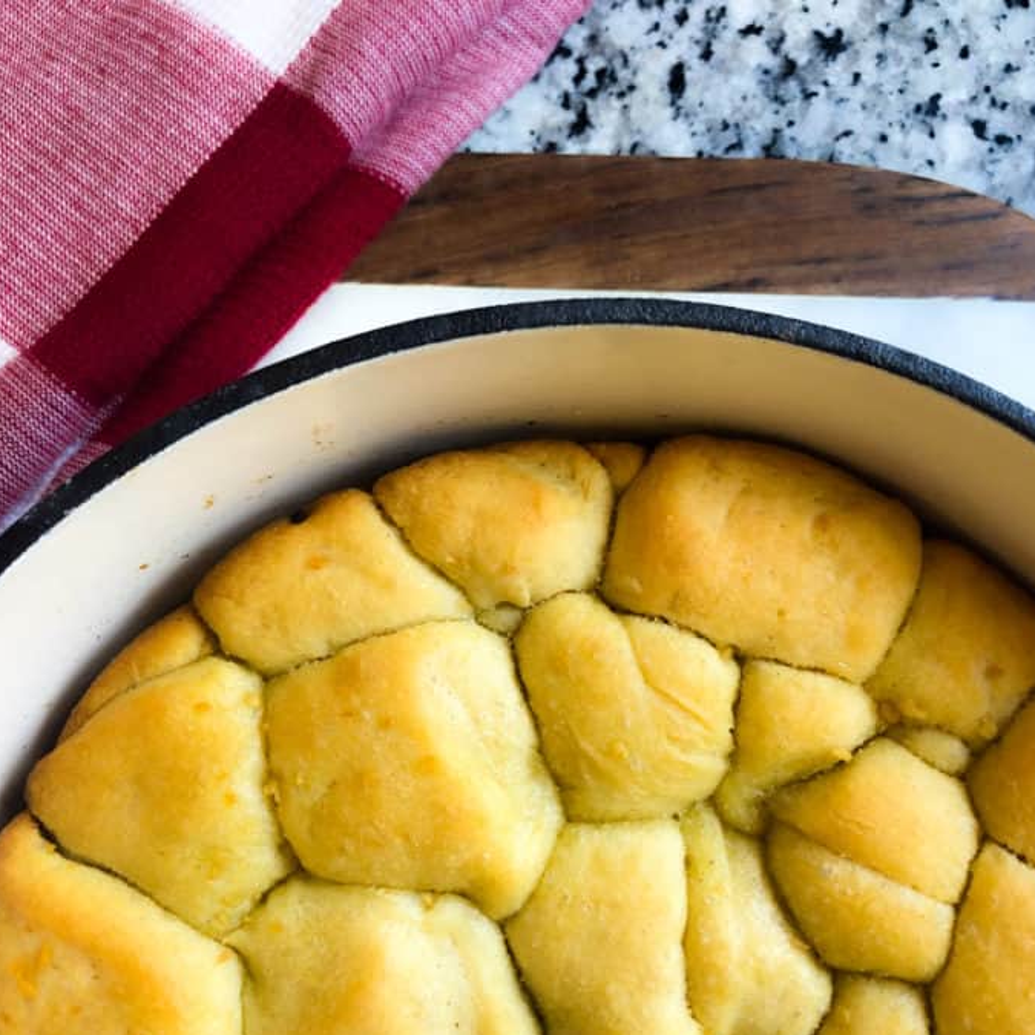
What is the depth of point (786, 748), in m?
0.309
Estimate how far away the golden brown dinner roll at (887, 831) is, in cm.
30.4
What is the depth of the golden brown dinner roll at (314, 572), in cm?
31.7
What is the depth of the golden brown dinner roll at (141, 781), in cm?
31.1
